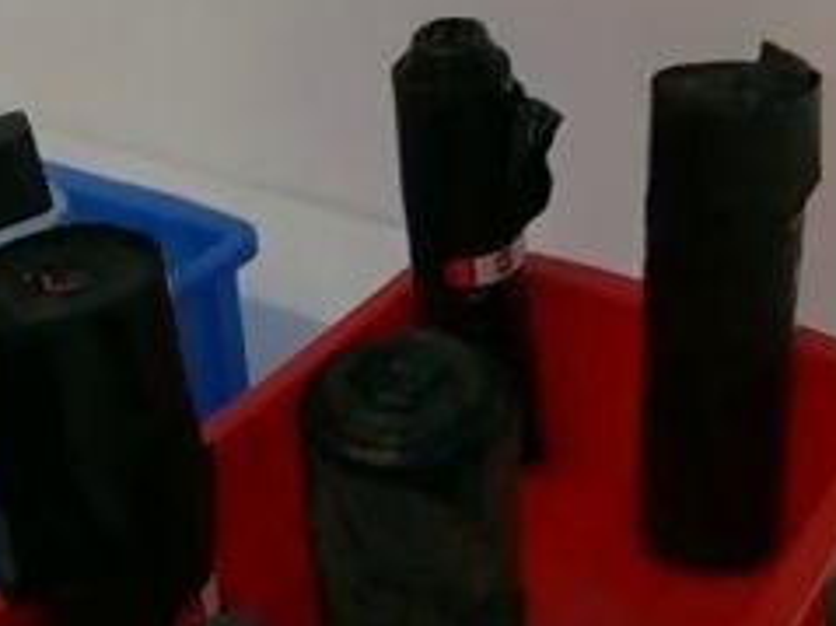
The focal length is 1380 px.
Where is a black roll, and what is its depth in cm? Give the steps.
Location: (732, 124)
Edge pixels: (643, 303), (797, 310)
Size in the image = √((797 - 643)² + (310 - 303)²) = 154 px
Actual size ≈ 4.4 cm
Distance = focal length × actual size / size in the image = 1380 × 4.4 / 154 = 39.4 cm
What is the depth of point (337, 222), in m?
0.655
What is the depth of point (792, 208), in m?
0.380
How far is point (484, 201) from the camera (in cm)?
42.4
